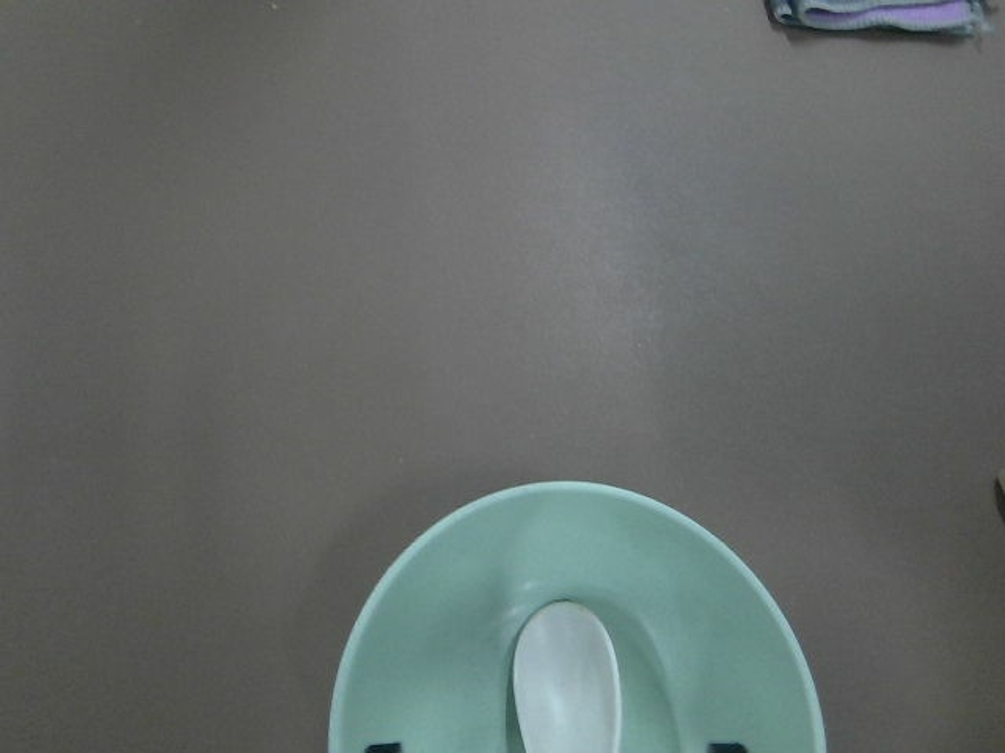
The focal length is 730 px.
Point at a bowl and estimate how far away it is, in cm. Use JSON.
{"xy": [426, 628], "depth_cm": 23.1}
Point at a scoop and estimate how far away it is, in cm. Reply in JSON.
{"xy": [570, 691], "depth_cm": 24.4}
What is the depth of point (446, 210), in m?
0.340
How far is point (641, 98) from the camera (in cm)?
37.6
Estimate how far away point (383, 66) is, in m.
0.378
